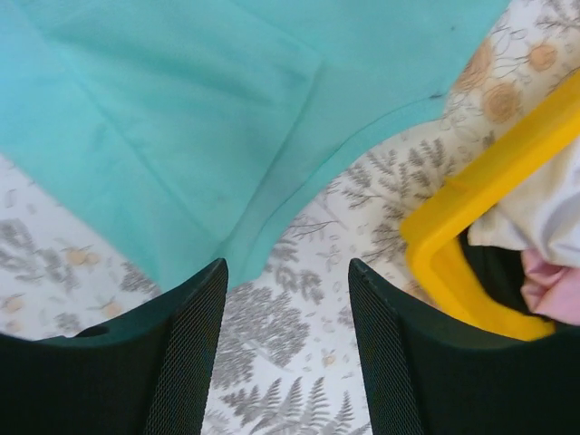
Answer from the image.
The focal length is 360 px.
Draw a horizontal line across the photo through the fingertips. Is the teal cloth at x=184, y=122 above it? yes
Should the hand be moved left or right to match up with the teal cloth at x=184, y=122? left
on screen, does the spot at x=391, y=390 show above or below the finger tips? below
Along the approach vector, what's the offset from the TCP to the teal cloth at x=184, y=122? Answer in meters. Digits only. 0.116
